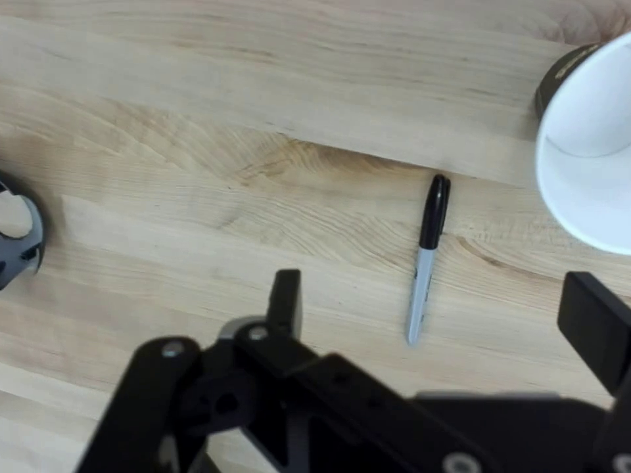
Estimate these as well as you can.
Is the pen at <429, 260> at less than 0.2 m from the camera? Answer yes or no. No
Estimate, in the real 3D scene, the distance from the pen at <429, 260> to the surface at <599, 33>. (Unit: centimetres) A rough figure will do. roughly 16 cm
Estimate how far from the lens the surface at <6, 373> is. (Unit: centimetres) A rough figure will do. Roughly 52 cm from the viewpoint.
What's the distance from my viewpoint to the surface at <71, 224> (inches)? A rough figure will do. Roughly 16 in from the viewpoint.
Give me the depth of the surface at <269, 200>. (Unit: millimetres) Roughly 348 mm.
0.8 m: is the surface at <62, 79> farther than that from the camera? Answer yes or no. No
